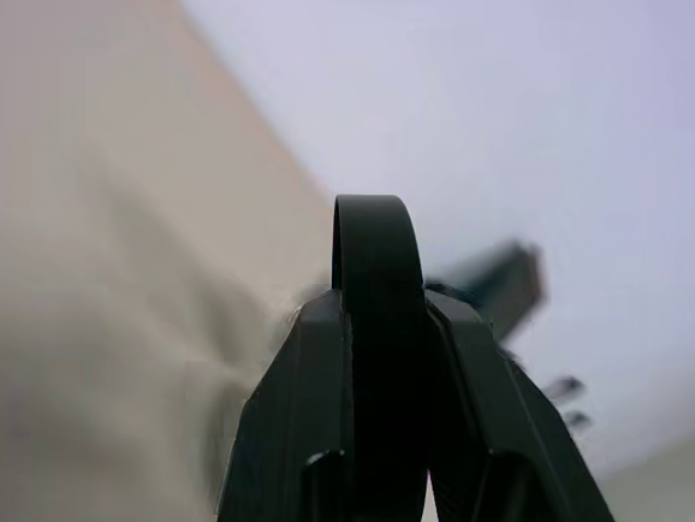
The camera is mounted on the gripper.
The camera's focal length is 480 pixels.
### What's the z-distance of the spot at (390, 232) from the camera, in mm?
94 millimetres

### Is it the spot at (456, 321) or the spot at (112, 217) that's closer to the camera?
the spot at (456, 321)

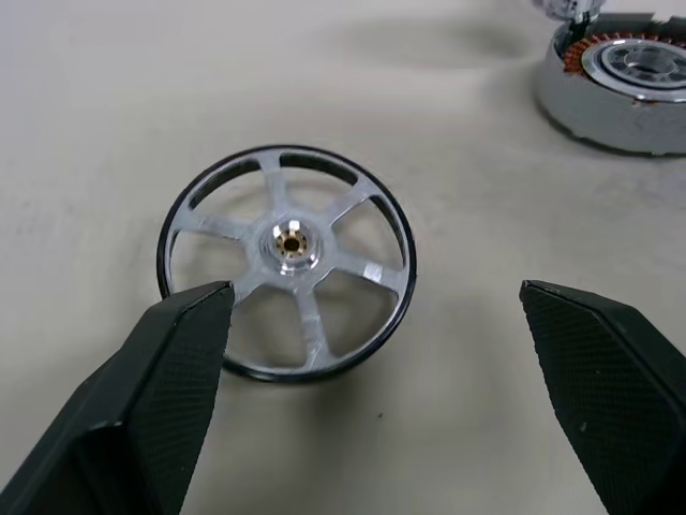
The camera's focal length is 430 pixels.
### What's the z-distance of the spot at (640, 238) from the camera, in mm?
164 millimetres

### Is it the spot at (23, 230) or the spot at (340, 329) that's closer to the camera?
the spot at (340, 329)

